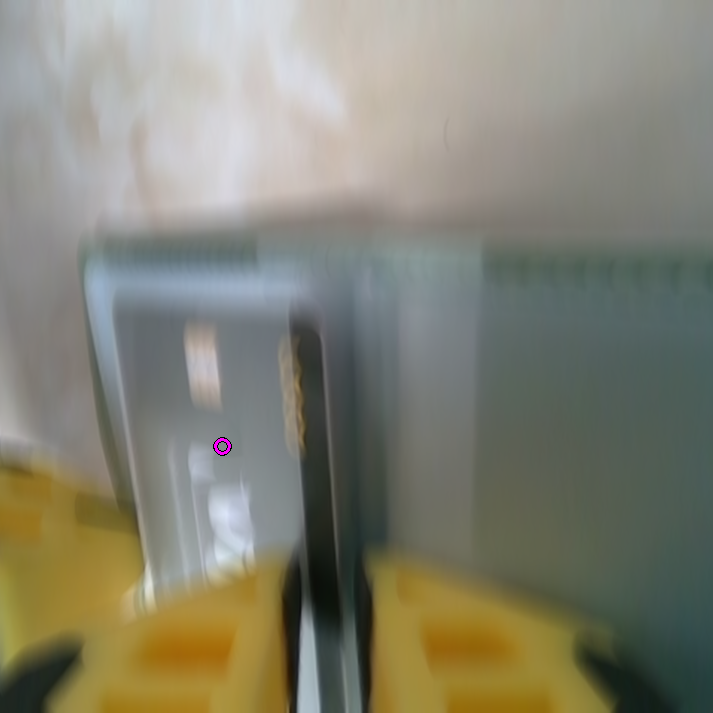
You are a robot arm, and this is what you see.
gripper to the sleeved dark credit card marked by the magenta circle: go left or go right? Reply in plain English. Measured against the claw, the sleeved dark credit card marked by the magenta circle lies left.
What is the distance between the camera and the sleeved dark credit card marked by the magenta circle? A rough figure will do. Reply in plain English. Seen from the camera, the sleeved dark credit card marked by the magenta circle lies at a depth of 10 centimeters.
